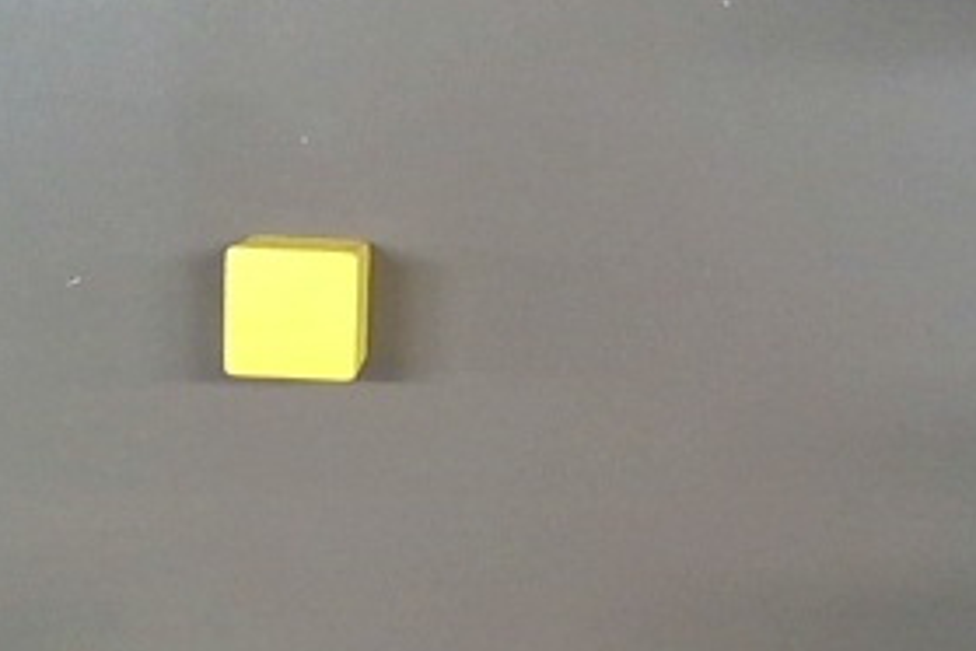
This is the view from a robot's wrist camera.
**Question:** Tell me if the block would slide into a 100 millimeters opening without touching the sides.
**Answer:** yep

